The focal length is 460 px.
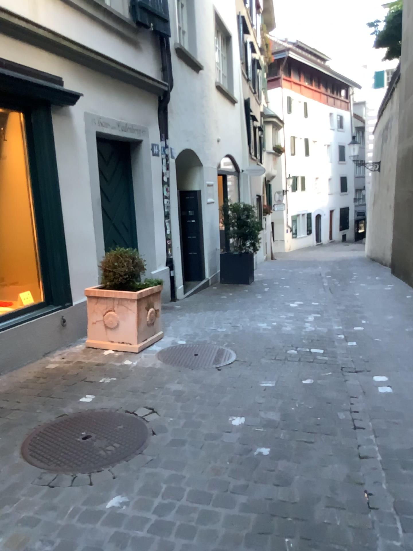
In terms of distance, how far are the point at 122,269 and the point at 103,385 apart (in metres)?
1.20

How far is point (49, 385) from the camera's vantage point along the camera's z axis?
335 centimetres

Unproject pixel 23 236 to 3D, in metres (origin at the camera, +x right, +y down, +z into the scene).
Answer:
(-1.80, -0.32, 4.50)

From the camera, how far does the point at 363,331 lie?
484 centimetres

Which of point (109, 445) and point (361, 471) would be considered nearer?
point (361, 471)

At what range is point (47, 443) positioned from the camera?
2.52 m

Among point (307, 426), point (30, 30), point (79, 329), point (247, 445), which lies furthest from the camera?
point (79, 329)

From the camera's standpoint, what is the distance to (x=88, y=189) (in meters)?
4.74

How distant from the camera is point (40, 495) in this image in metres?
2.03

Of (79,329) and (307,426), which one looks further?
(79,329)

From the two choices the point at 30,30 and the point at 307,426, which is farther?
the point at 30,30

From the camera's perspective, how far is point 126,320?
412cm

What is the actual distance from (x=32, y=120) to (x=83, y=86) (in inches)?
32.4

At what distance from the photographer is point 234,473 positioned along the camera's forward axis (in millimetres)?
2172

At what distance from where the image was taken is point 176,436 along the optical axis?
256cm

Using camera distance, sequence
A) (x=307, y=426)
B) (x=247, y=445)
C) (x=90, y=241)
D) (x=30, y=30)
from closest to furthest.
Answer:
(x=247, y=445) < (x=307, y=426) < (x=30, y=30) < (x=90, y=241)

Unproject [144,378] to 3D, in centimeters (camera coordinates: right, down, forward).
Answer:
(-47, 84, 350)

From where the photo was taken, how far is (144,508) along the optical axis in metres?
1.93

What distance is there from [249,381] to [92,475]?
1.51 m

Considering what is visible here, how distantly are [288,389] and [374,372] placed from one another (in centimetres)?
81

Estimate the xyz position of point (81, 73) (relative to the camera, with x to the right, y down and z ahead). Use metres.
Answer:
(-1.22, -1.94, 4.50)

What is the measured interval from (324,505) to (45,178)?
3443 mm

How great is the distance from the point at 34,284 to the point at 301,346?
108 inches
